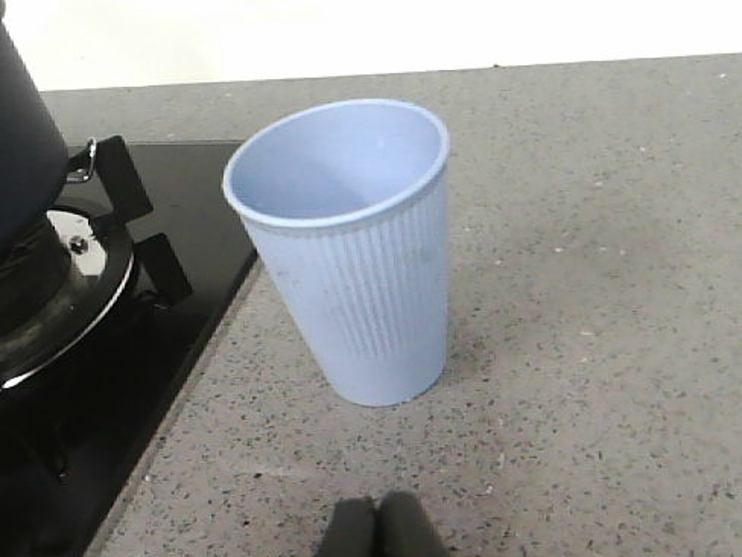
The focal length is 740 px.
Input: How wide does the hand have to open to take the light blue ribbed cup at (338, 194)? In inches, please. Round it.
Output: 3 inches.
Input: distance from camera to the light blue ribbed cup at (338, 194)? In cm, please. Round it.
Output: 31 centimetres.
